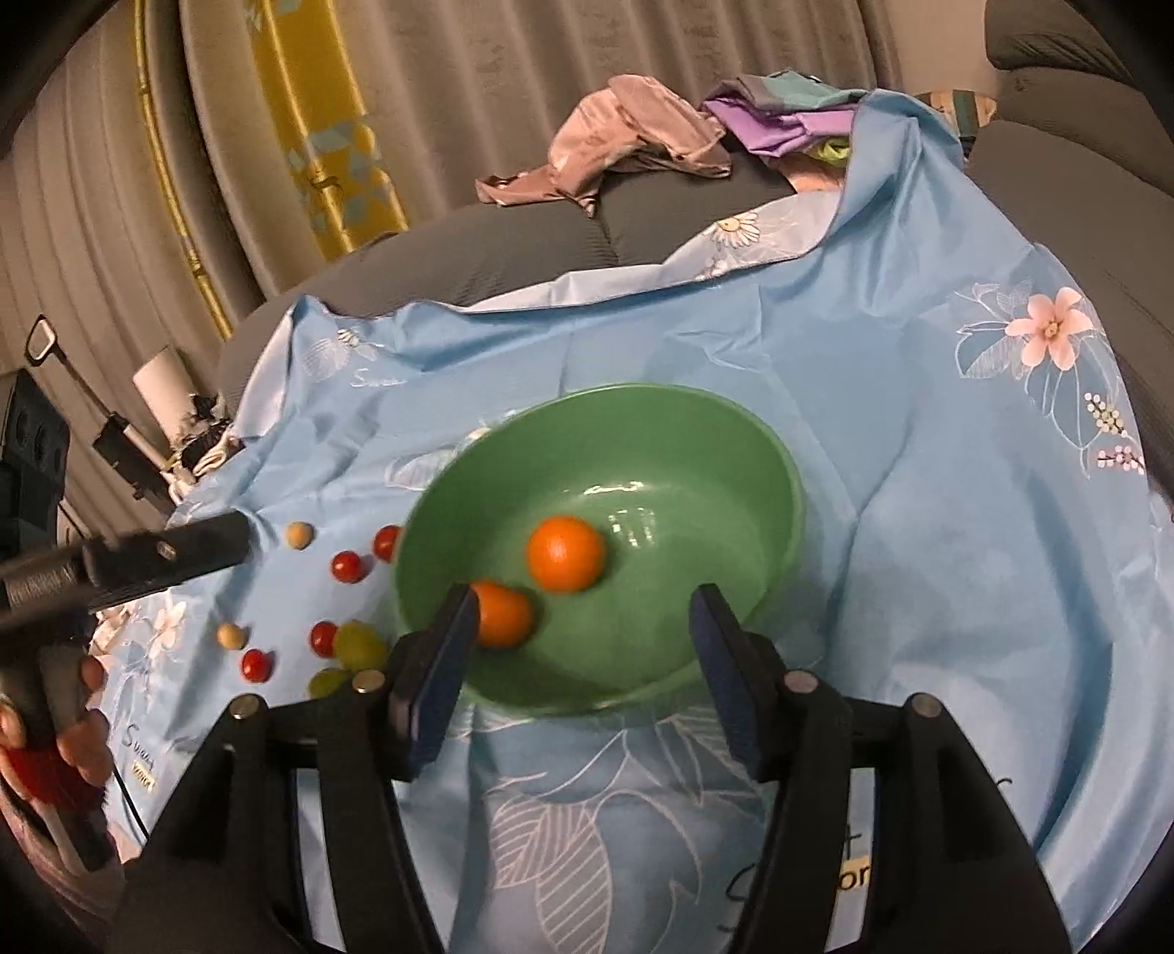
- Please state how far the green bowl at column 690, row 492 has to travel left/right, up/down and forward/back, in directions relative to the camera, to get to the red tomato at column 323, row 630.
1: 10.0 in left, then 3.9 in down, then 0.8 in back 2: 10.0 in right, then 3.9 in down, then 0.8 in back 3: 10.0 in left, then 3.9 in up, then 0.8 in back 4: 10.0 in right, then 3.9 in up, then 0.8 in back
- 1
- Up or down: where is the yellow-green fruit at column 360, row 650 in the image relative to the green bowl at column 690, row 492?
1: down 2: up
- 1
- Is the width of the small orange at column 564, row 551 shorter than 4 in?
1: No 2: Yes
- 2
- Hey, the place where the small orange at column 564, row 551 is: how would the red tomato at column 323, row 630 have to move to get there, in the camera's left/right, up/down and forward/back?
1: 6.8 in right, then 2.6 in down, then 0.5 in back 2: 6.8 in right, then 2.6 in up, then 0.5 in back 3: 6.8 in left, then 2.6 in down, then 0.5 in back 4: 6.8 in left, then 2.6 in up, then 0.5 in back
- 2
